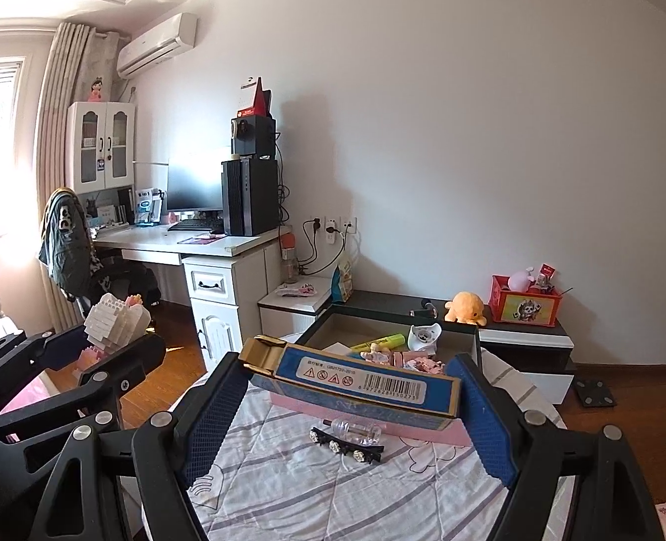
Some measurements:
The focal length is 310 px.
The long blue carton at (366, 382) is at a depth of 0.3 feet.
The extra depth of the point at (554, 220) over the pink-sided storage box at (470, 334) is 2.4 feet.
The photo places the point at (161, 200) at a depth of 6.4 feet.
